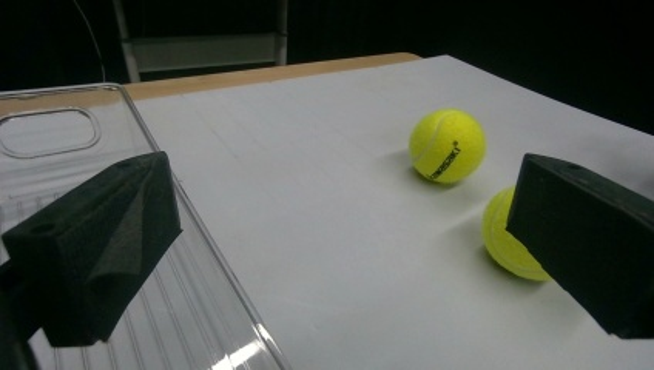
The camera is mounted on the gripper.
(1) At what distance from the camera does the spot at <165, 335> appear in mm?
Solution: 177 mm
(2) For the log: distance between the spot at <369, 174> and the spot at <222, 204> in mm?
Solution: 135 mm
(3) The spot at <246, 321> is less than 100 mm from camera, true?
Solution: no
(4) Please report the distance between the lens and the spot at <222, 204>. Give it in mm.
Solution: 261 mm
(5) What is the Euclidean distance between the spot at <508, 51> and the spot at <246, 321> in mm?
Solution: 913 mm
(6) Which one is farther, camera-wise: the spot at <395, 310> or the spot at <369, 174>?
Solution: the spot at <369, 174>
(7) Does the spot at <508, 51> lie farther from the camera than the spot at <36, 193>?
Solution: yes
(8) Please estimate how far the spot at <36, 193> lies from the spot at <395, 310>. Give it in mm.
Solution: 270 mm
